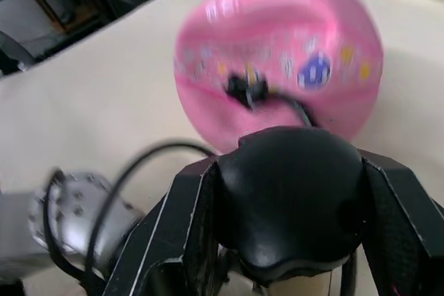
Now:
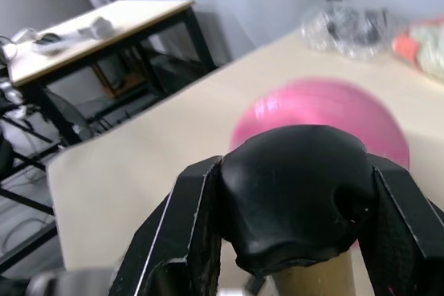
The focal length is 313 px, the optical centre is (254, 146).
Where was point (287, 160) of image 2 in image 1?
on the gripper
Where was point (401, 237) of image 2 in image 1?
on the gripper
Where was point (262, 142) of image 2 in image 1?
on the gripper
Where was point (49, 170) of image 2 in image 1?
out of view
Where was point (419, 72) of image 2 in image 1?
out of view
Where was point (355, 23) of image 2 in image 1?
out of view
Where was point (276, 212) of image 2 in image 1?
on the gripper
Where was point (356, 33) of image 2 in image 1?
out of view
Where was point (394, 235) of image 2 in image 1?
on the gripper
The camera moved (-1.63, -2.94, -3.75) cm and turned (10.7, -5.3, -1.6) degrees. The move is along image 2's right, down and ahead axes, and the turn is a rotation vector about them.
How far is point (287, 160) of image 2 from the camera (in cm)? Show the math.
Match in image 1: it moves with the camera, so can't triangulate
Estimated depth: about 7.5 cm
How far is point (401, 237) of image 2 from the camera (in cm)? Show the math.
Match in image 1: it moves with the camera, so can't triangulate
Estimated depth: about 6.2 cm
